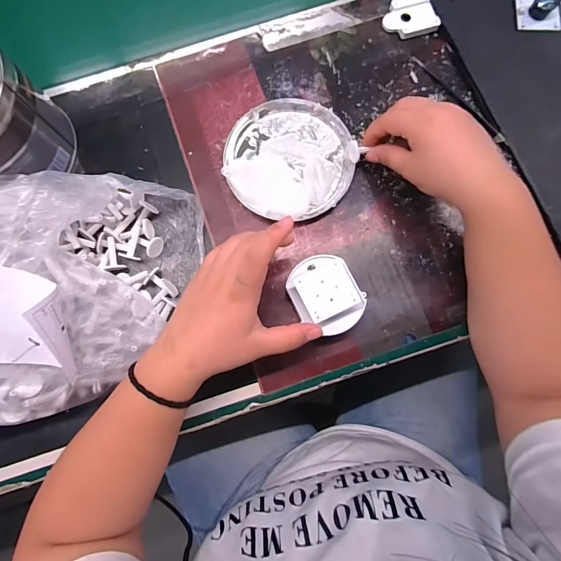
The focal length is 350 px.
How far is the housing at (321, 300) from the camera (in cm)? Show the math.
Opposite edges: (301, 260), (348, 330)
Actual size ≈ 7.2 cm
Size in the image = √((348 − 301)² + (330 − 260)²) = 84 px
Depth = focal length × actual size ÷ size in the image = 350 × 7.2 ÷ 84 = 30.0 cm
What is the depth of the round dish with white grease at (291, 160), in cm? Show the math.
Opposite edges: (222, 159), (359, 159)
Actual size ≈ 13.8 cm
Size in the image = 359 − 222 = 137 px
Depth = focal length × actual size ÷ size in the image = 350 × 13.8 ÷ 137 = 35.3 cm
